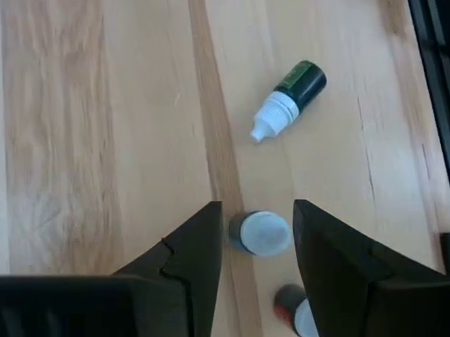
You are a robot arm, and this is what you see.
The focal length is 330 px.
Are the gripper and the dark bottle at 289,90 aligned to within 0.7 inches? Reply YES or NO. NO
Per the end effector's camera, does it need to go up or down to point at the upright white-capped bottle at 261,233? down
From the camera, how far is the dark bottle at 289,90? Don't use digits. six inches
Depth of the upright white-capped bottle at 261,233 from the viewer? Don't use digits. five inches
